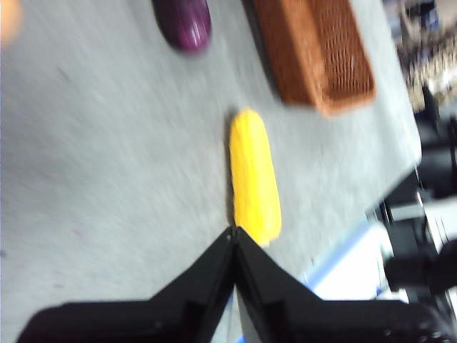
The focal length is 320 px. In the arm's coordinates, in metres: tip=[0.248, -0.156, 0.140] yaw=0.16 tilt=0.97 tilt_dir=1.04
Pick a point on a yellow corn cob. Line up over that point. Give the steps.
Yellow corn cob: pixel (255, 198)
Where the gripper would land: (107, 257)
Gap right in the image ≈ 0.117 m
Gap up in the image ≈ 0.054 m
Image right, in the arm's axes = (cos(yaw), sin(yaw)) = (cos(0.16), sin(0.16)) = (0.987, 0.159)
Image up, in the arm's axes = (-sin(yaw), cos(yaw)) = (-0.159, 0.987)
Move = gap right × image right + gap up × image up = 0.117 × (0.987, 0.159) + 0.054 × (-0.159, 0.987) = (0.107, 0.072) m
New position = tip + move = (0.248, -0.156) + (0.107, 0.072) = (0.355, -0.084) m
Length of the move = √(0.107² + 0.072²) = 0.129 m
Lined up before the move (within 0.02 m)? 0.129 ≥ 0.02, so no
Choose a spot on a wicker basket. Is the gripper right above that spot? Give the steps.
Wicker basket: pixel (321, 68)
Where the gripper would land: (107, 257)
Gap right in the image ≈ 0.286 m
Gap up in the image ≈ 0.287 m
Image right, in the arm's axes = (cos(yaw), sin(yaw)) = (cos(0.16), sin(0.16)) = (0.987, 0.159)
Image up, in the arm's axes = (-sin(yaw), cos(yaw)) = (-0.159, 0.987)
Move = gap right × image right + gap up × image up = 0.286 × (0.987, 0.159) + 0.287 × (-0.159, 0.987) = (0.237, 0.329) m
New position = tip + move = (0.248, -0.156) + (0.237, 0.329) = (0.485, 0.173) m
Length of the move = √(0.237² + 0.329²) = 0.405 m
Lined up (within 0.02 m)? 0.405 ≥ 0.02, so no
